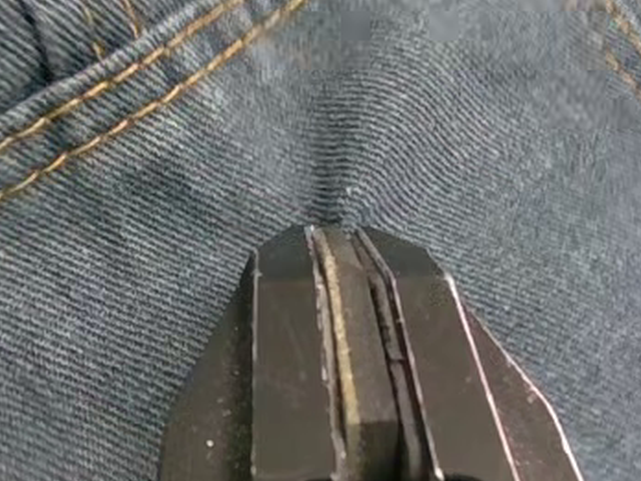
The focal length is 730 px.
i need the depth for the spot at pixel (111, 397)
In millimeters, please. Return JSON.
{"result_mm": 88}

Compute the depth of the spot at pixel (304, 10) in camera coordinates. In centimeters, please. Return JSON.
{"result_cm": 10.6}

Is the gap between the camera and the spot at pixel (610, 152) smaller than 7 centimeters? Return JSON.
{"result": false}

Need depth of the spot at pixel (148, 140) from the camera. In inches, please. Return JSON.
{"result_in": 3.7}

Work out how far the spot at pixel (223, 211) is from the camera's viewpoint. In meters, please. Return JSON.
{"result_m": 0.096}

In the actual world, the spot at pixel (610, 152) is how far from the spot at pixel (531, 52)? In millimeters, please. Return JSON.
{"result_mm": 21}

